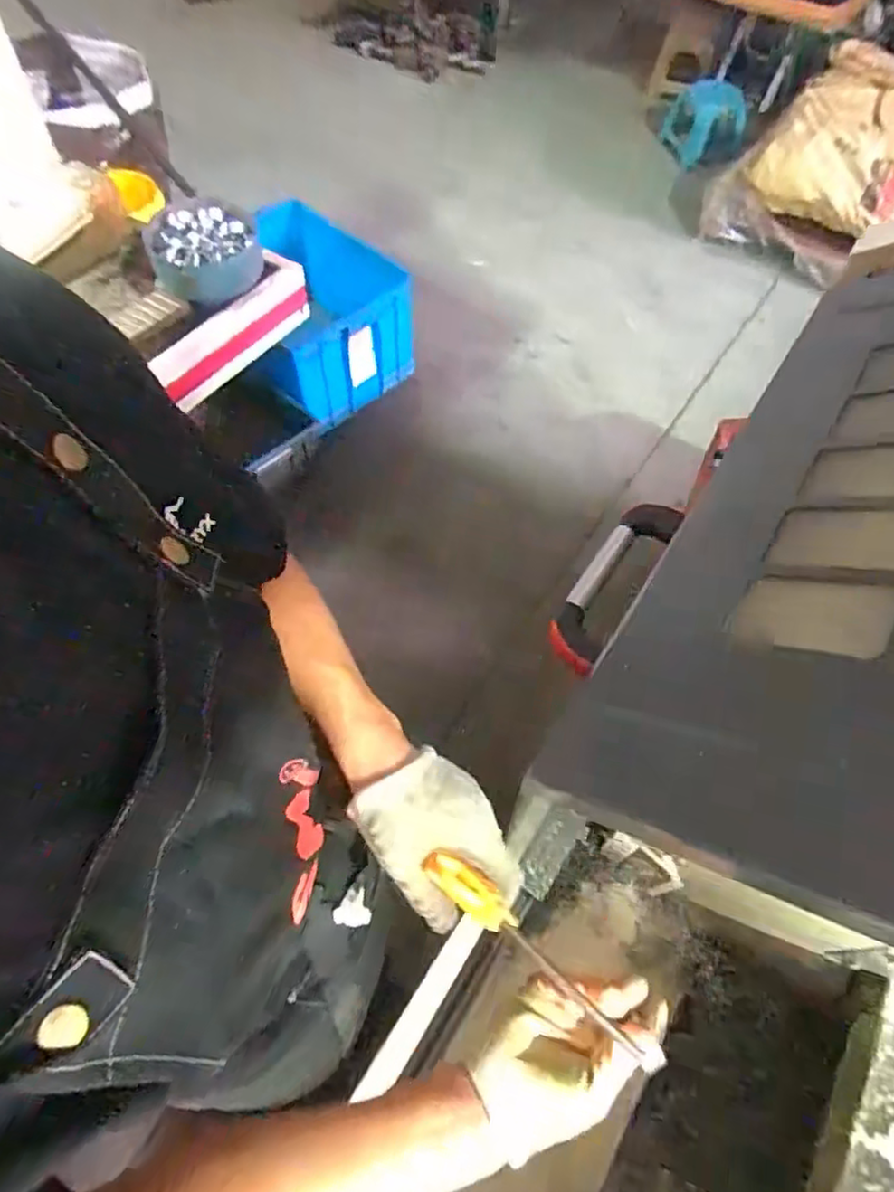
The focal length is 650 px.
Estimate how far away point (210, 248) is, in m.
1.139
